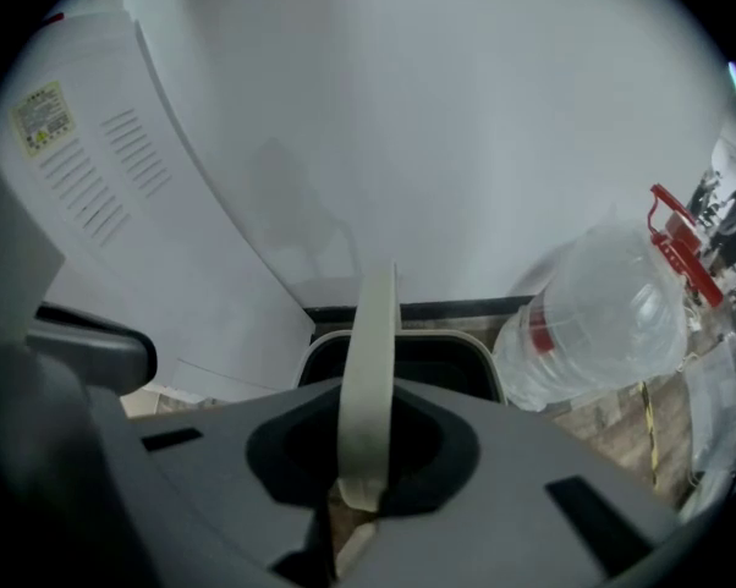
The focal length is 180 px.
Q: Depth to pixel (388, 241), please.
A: Approximately 33.3 centimetres.
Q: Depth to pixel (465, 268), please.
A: Approximately 38.4 centimetres.
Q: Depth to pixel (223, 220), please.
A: Approximately 25.7 centimetres.
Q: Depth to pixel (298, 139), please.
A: Approximately 18.5 centimetres.
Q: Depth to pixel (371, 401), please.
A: Approximately 7.1 centimetres.
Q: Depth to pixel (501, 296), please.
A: Approximately 47.2 centimetres.
